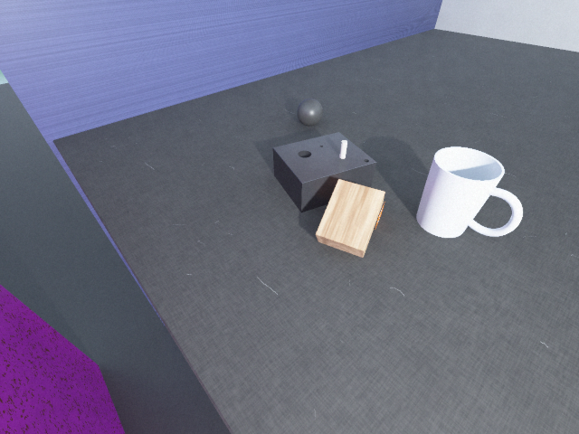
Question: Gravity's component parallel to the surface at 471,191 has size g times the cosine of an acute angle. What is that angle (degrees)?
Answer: 3

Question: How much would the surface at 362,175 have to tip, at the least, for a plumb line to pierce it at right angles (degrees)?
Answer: 90

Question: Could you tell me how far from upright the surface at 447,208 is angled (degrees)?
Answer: 4

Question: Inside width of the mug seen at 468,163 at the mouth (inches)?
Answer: 2.9

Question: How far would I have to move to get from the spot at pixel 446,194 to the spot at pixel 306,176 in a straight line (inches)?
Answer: 7.1

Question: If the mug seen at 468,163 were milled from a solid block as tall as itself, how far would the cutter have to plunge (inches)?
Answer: 3.8

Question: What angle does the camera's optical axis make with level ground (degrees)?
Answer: 43

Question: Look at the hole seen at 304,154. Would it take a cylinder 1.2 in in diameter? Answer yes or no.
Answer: No

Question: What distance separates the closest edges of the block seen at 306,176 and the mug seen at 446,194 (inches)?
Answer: 3.0

